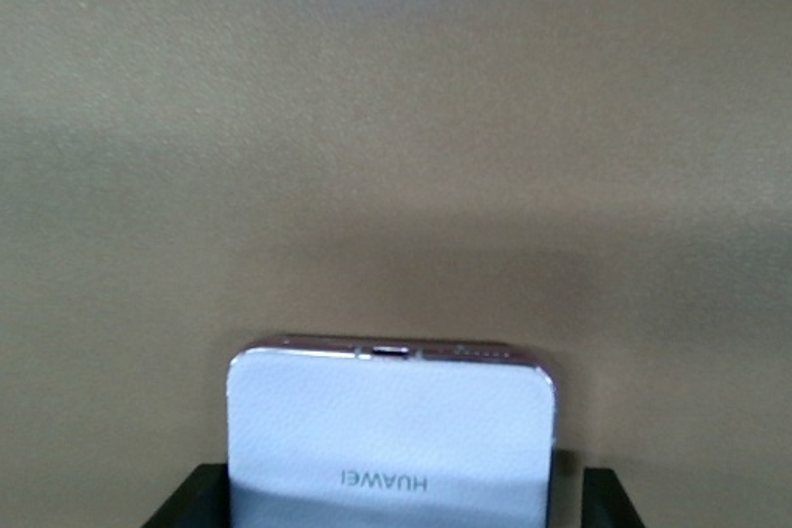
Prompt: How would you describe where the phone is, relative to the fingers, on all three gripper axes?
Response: left: 4 mm / up: 17 mm / back: 24 mm

